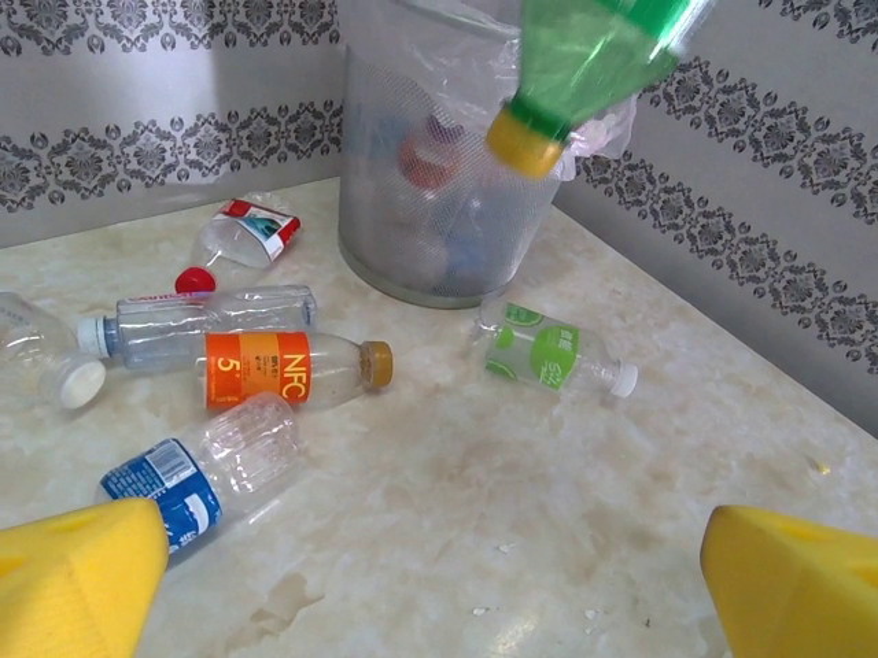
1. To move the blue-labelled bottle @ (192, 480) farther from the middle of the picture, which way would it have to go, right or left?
left
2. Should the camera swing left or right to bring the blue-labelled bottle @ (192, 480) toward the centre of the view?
left
